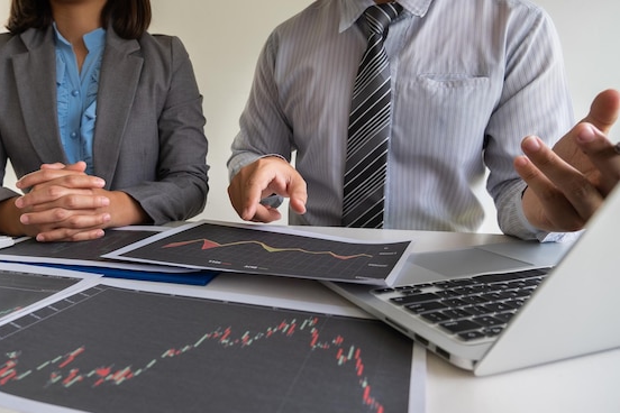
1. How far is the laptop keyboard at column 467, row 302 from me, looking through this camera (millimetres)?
590 millimetres.
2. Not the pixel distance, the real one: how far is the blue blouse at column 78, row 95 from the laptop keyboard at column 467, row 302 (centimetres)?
Best guess: 78.7 centimetres.
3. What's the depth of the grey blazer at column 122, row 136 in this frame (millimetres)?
Around 1097 millimetres.
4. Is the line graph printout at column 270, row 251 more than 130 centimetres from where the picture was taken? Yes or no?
No.
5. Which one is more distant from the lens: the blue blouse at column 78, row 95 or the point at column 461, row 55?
The blue blouse at column 78, row 95, it's more distant.
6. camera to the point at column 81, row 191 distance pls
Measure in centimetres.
85.7 centimetres from the camera.
